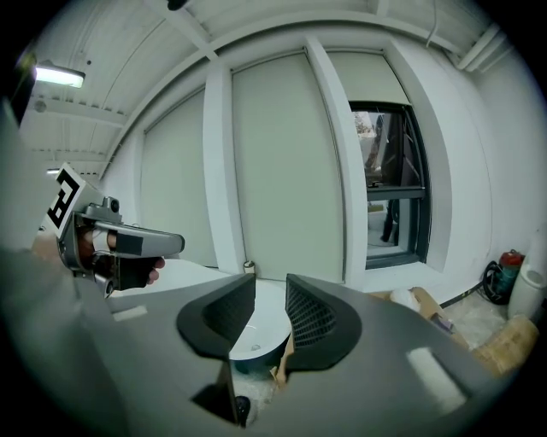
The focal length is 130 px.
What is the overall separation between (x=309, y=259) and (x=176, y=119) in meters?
2.234

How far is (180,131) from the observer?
118.9 cm

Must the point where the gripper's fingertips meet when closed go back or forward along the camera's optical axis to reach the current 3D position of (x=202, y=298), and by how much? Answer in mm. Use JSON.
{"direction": "back", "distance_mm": 41}

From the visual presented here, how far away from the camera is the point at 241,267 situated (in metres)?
1.024

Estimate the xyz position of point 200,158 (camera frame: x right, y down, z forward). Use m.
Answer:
(-0.736, -0.578, 1.139)

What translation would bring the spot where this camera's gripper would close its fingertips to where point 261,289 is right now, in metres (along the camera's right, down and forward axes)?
(-0.075, 0.486, 0.746)

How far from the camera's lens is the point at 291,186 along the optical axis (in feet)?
3.089

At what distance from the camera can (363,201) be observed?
64.8 centimetres

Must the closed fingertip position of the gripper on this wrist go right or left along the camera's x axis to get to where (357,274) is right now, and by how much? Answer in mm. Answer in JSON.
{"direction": "right", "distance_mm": 551}

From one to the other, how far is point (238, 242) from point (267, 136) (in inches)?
35.30

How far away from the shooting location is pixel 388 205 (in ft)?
3.060

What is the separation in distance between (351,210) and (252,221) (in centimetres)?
74.6

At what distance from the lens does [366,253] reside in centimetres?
67.6

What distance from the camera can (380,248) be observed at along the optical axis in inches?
39.60

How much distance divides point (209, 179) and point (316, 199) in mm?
840

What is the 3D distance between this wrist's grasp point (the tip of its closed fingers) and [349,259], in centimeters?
85.6

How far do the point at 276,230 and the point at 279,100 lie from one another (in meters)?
1.097

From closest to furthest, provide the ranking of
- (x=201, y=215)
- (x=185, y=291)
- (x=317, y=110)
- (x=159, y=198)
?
(x=185, y=291) → (x=317, y=110) → (x=201, y=215) → (x=159, y=198)

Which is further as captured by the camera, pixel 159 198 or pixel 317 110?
pixel 159 198

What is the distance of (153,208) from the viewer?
1504 mm

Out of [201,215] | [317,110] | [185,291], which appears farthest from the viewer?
[201,215]

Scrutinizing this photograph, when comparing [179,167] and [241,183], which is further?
[179,167]

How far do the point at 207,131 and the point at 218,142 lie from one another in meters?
0.187

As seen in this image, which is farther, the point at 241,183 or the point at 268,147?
the point at 241,183

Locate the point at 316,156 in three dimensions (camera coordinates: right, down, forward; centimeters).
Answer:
(31.5, -42.8, 86.2)

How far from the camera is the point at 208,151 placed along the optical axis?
0.923 m

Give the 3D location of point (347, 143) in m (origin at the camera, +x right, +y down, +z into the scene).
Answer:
(0.429, -0.416, 0.630)
